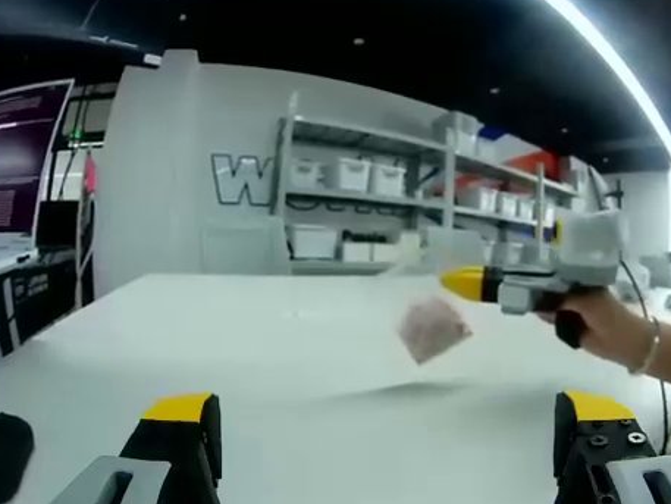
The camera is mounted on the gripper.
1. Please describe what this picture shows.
A person's hand at the right holds a device with a yellow tip near a blurry pinkish packet above a white tabletop, with metal shelves of white bins behind and two gripper fingers with yellow tops in the foreground.
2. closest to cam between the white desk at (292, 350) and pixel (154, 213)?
the white desk at (292, 350)
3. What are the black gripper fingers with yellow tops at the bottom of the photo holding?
Nothing visible
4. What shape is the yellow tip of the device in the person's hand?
It is roughly cone-shaped, narrowing to a rounded point.
